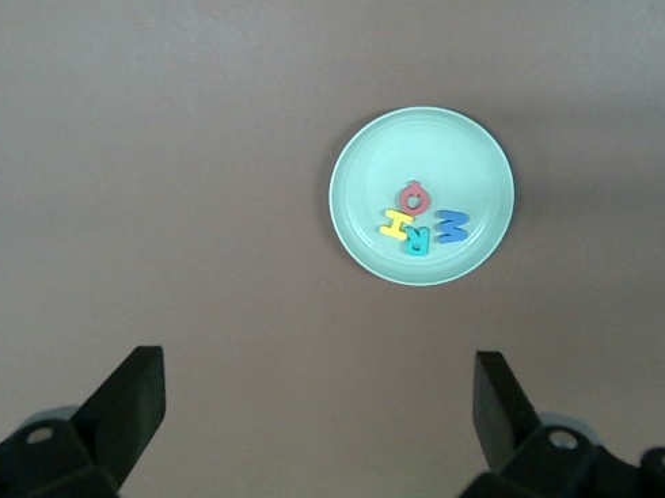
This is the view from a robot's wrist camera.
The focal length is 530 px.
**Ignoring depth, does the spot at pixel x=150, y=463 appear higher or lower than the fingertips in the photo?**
lower

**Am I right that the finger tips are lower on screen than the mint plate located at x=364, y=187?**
yes

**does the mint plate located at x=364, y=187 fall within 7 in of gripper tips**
no

